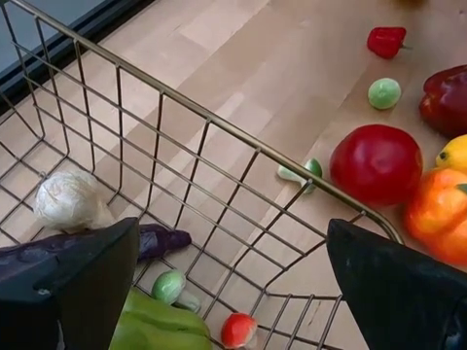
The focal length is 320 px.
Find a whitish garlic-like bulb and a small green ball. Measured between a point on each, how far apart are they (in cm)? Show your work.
Whitish garlic-like bulb: pixel (70, 205), depth ≈ 21.7 cm
Small green ball: pixel (383, 92), depth ≈ 31.6 cm
Difference in the image plane ≈ 29.3 cm
Depth difference = 31.6 − 21.7 = 9.9 cm
Distance = √(difference in the image plane² + depth difference²) = √(29.3² + 9.9²) = 30.9 cm
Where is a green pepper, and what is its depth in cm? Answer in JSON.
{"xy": [157, 326], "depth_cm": 18.6}
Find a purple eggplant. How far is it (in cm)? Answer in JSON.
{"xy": [162, 241], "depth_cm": 22.8}
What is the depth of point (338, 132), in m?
0.314
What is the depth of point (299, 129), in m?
0.310
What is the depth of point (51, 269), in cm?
6.7
